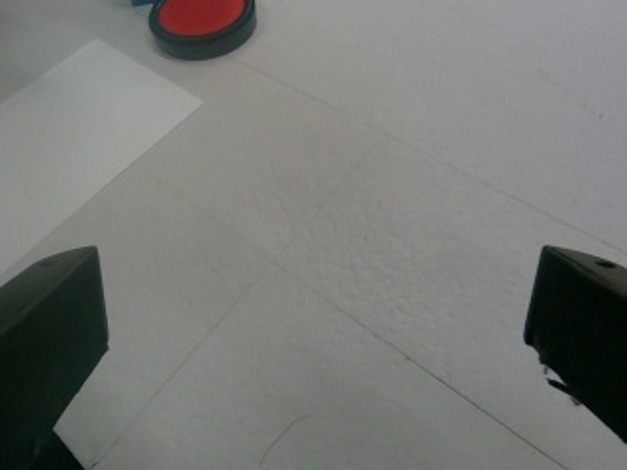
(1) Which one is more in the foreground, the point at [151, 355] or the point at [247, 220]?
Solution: The point at [151, 355]
